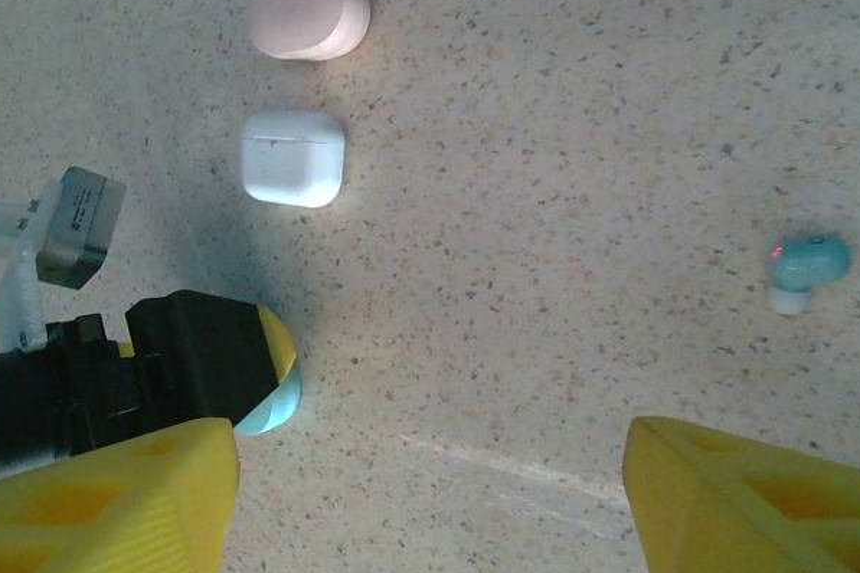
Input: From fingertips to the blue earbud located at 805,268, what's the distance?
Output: Roughly 5.5 inches
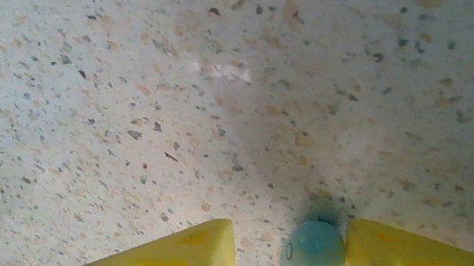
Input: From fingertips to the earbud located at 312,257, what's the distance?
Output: Roughly 0.3 inches
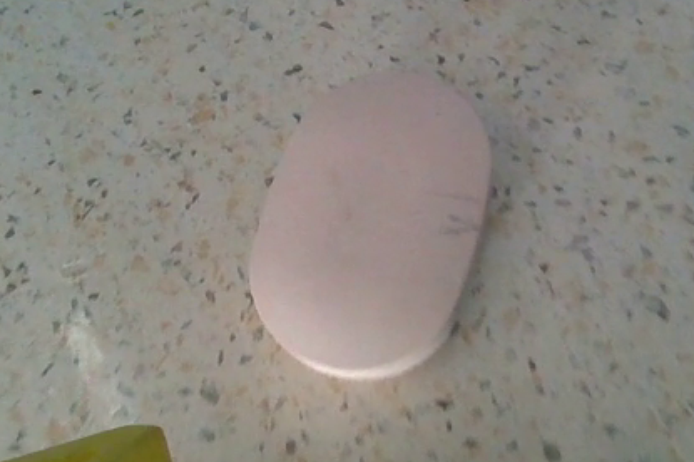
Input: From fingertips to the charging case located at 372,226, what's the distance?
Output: Roughly 2.1 inches
